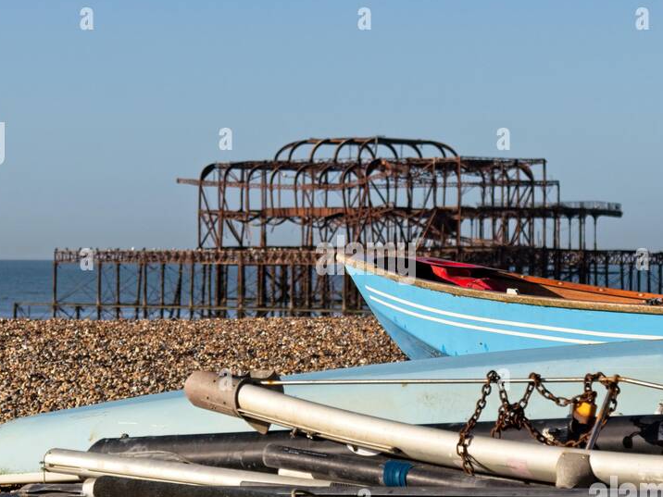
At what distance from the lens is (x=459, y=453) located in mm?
5639

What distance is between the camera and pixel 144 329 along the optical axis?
784 inches

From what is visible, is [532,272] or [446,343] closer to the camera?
[446,343]

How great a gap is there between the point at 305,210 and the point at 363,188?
399 cm

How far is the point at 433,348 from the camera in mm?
15643

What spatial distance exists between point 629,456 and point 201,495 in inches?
73.5

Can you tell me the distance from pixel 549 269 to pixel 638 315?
3747 cm

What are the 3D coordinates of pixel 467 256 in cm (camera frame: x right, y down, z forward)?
(427, 26, 3961)

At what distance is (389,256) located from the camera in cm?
1957

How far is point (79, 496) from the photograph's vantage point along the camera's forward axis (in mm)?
6176

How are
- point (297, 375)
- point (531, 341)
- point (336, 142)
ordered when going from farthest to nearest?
point (336, 142)
point (531, 341)
point (297, 375)

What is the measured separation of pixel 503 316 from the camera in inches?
521

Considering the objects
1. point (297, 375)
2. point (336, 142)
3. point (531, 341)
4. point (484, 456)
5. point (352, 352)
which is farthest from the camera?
point (336, 142)

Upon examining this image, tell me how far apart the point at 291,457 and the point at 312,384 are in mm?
1217

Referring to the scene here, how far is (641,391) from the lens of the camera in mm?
7059

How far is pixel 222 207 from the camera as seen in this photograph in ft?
154

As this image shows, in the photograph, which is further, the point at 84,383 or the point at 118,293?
the point at 118,293

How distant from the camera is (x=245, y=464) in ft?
20.7

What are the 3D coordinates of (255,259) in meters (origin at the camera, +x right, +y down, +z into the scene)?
(-2.58, 0.38, 42.67)

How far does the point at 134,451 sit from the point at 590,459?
2.67m

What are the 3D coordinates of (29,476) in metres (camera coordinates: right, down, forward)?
(-1.76, 1.32, 7.32)

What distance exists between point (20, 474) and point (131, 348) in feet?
30.3

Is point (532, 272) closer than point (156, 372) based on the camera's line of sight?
No
